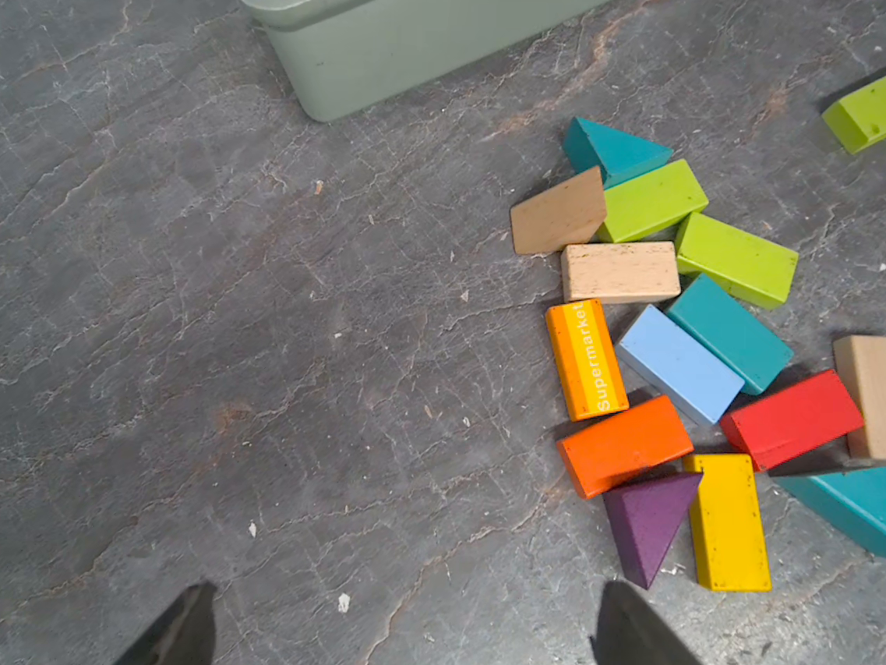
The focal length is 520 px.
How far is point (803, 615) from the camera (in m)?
0.256
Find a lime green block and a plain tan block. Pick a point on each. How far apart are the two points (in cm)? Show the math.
Lime green block: at (752, 267), depth ~ 28.6 cm
Plain tan block: at (623, 273), depth ~ 28.9 cm
Offset across the image ~ 7.0 cm
Depth offset = 28.9 - 28.6 = 0.3 cm
Distance = sqrt(offset across the image**2 + depth offset**2) = sqrt(7.0**2 + 0.3**2) = 7.0 cm
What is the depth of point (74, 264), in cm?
32.2
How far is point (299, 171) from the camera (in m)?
0.330
